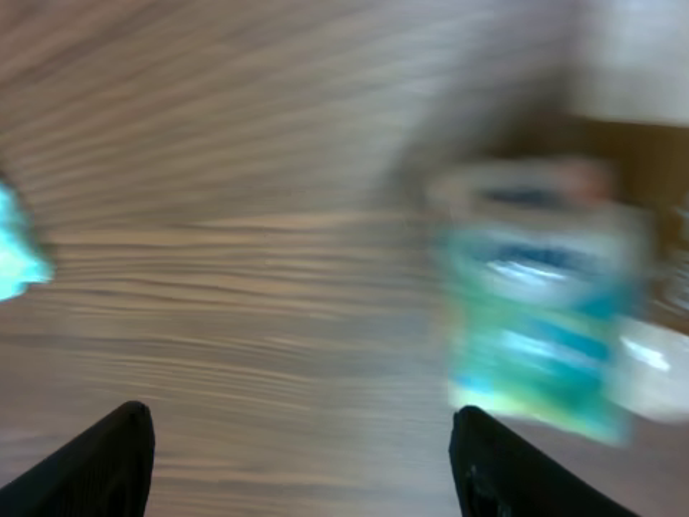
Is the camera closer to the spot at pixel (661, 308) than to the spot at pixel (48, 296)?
yes
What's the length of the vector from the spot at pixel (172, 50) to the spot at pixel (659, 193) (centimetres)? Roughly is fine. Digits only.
20
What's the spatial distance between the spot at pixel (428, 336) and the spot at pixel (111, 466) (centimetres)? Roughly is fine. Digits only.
17
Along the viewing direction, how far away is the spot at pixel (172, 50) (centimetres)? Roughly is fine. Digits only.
20
